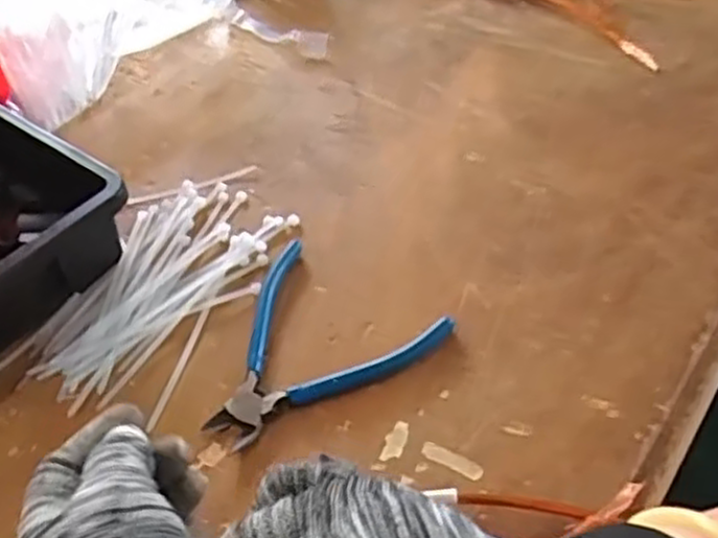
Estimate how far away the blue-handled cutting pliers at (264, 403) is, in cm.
46.6
